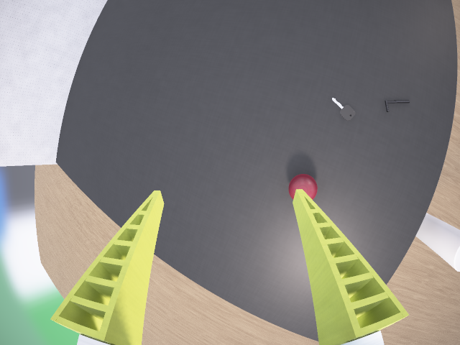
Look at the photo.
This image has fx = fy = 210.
How should I move, left or right, to get my gripper in line with the hex key at (394, 102)? Right
In 3D, how far are the fingertips from the key at (345, 111)? Roughly 38.0 centimeters
Looking down the gripper's axis, how far ahead of the tips is the spot at (352, 237)? Roughly 14.2 centimeters
Give the lateral move that would center the gripper on the spot at (352, 237). 25.9 centimeters right
